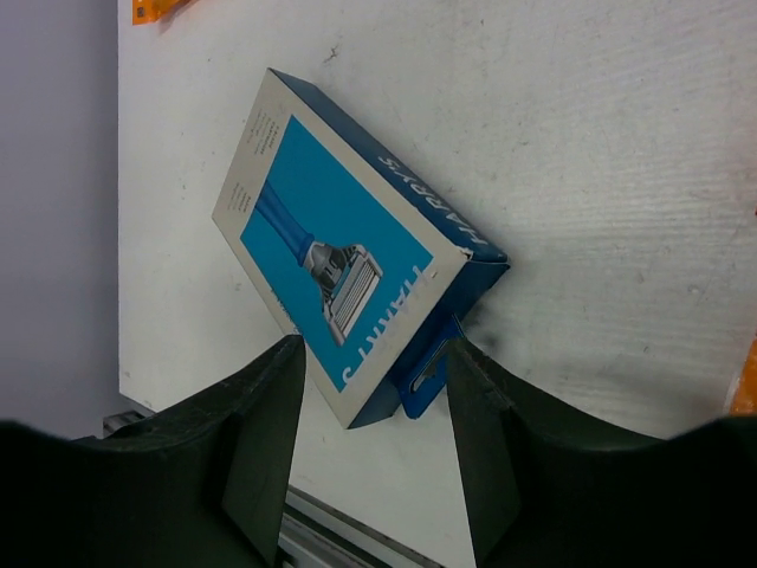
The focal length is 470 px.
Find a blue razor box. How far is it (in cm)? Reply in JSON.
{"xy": [363, 263], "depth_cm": 22.9}
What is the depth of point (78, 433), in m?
0.585
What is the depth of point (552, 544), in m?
0.063
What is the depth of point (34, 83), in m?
0.545
